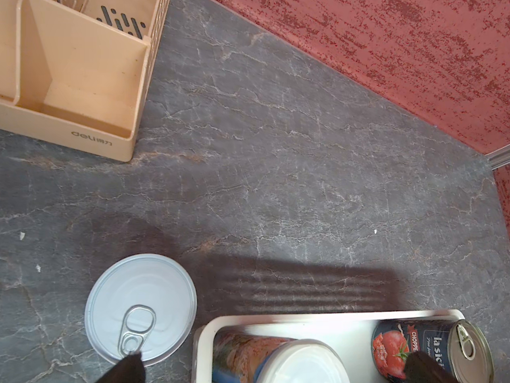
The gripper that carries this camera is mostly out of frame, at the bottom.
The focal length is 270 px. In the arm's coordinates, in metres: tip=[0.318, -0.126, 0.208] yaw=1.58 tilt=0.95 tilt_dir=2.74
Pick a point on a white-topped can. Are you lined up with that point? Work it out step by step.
White-topped can: at (140, 310)
Going straight down, the gripper lands at: (194, 346)
Error right in the picture ≈ -0.037 m
Error up in the picture ≈ 0.023 m
Picture right, in the arm's axes = (cos(yaw), sin(yaw)) = (cos(1.58), sin(1.58)) = (-0.009, 1.000)
Picture up, in the arm's axes = (-sin(yaw), cos(yaw)) = (-1.000, -0.009)
Move = error right · picture right + error up · picture up = -0.037 · (-0.009, 1.000) + 0.023 · (-1.000, -0.009) = (-0.023, -0.037) m
Goal = tip + move = (0.318, -0.126) + (-0.023, -0.037) = (0.295, -0.163) m
Length of the move = √((-0.023)² + (-0.037)²) = 0.044 m
Lined up (within 0.02 m)? 0.044 ≥ 0.02, so no
